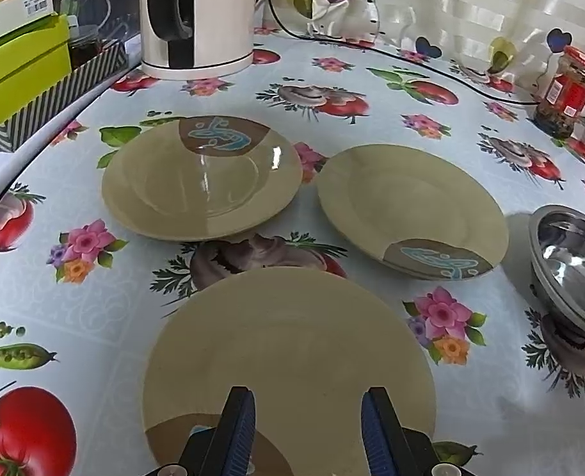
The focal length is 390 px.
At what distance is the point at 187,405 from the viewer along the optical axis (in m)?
0.17

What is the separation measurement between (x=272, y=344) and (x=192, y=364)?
4.5 cm

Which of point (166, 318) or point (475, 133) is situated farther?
point (475, 133)

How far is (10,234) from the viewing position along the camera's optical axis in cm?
25.0

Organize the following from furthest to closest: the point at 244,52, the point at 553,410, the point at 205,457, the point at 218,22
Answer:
the point at 244,52
the point at 218,22
the point at 553,410
the point at 205,457

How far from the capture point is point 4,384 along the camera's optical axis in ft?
0.57

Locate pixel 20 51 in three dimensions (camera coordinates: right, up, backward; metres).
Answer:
(-0.290, 0.215, -0.316)

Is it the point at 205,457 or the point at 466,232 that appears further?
the point at 466,232

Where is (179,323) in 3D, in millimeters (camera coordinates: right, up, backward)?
(-60, -44, -200)

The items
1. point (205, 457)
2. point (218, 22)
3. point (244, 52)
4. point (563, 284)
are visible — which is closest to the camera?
point (205, 457)

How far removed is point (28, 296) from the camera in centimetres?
21.6

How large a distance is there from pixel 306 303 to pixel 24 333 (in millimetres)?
177

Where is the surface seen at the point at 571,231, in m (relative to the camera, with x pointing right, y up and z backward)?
(0.227, 0.014, -0.265)

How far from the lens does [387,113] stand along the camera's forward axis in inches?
16.08

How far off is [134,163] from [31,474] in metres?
0.23

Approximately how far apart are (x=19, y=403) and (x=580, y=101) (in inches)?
26.29

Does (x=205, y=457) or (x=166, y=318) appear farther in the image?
(x=166, y=318)

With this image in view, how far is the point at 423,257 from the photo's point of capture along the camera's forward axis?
0.800ft

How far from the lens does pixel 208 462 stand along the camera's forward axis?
0.250ft

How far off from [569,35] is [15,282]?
741 millimetres

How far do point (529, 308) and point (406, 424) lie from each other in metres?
0.14

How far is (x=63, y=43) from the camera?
37.5 cm

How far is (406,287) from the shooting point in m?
0.25
